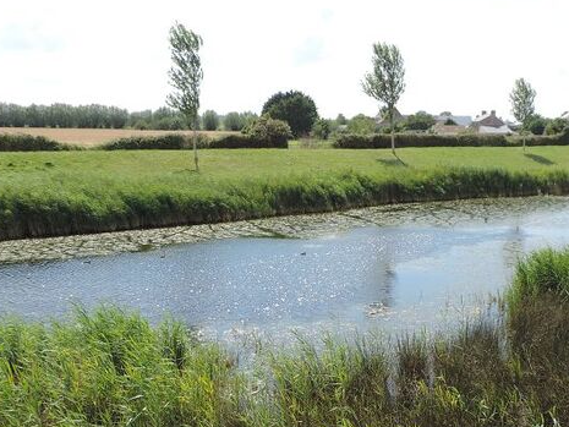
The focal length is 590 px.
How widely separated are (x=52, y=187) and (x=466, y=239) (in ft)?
65.6

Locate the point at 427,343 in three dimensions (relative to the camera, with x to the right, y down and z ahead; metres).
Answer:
(2.66, 2.41, 10.71)

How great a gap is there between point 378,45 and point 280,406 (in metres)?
51.6

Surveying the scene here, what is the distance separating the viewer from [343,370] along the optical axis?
9.06 metres

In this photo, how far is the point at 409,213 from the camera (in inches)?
1369

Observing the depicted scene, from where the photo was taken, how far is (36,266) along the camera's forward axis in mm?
21810

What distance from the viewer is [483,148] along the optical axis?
61718mm

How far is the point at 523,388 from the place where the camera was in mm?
9002

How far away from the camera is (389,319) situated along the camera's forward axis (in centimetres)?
1467

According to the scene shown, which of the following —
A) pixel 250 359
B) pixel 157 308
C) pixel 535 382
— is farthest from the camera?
pixel 157 308

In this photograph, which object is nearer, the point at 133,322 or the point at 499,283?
the point at 133,322

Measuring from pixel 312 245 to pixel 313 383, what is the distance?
16.8 meters

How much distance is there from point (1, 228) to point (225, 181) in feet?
41.3

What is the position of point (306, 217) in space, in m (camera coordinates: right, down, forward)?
(1.27, 0.29, 33.63)

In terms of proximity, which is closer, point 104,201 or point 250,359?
point 250,359

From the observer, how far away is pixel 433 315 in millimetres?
14922

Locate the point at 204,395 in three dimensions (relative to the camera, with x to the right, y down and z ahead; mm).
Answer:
(-1149, 2650, 8383)

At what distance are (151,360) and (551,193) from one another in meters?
41.6

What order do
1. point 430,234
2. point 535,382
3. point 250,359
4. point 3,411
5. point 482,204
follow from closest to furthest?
point 3,411 < point 535,382 < point 250,359 < point 430,234 < point 482,204

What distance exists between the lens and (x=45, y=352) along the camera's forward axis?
378 inches

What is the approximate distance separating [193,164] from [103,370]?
35077 millimetres

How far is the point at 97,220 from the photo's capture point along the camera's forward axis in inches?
1129

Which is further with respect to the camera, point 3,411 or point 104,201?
point 104,201
